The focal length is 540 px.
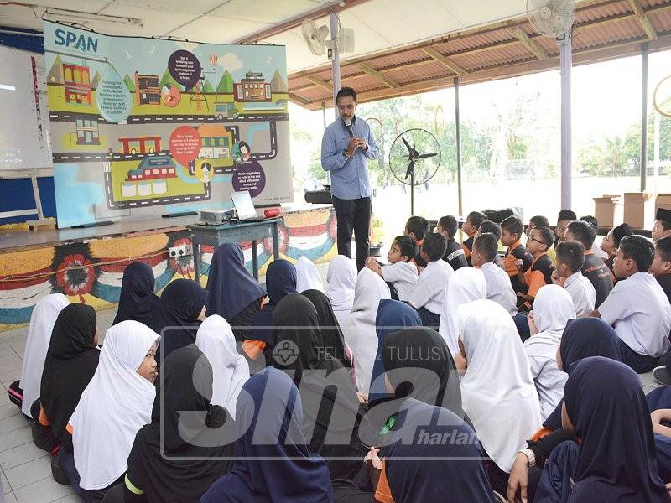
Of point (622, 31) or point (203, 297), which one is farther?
point (622, 31)

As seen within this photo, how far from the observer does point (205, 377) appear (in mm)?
1679

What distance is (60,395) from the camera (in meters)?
2.25

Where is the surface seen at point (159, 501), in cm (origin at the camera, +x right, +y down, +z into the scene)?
(-52, 74, 161)

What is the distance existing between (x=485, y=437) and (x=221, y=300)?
1.86 metres

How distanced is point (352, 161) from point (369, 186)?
270 mm

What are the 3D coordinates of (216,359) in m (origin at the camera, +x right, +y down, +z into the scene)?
(-0.50, 0.46, 2.30)

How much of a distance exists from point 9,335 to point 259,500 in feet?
12.8

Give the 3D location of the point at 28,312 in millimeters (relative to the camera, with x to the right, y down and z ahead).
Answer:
(-2547, 504, 4504)

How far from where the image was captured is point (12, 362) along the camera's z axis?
3807mm

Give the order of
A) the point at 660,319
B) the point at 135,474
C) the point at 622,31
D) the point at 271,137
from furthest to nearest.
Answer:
the point at 271,137
the point at 622,31
the point at 660,319
the point at 135,474

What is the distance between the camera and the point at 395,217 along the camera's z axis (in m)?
12.3

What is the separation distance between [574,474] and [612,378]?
29 centimetres

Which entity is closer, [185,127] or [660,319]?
[660,319]

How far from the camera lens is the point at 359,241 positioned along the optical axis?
4.75m

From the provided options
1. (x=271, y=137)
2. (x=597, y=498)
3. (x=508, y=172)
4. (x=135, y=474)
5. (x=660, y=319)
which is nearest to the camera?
(x=597, y=498)

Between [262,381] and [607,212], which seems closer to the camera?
[262,381]

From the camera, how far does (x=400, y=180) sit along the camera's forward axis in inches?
247

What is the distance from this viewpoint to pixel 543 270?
3590 millimetres

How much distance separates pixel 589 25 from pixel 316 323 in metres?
4.97

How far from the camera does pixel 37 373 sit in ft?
8.99

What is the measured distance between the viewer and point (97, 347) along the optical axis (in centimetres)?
243

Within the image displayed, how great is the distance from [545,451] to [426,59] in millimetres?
6213
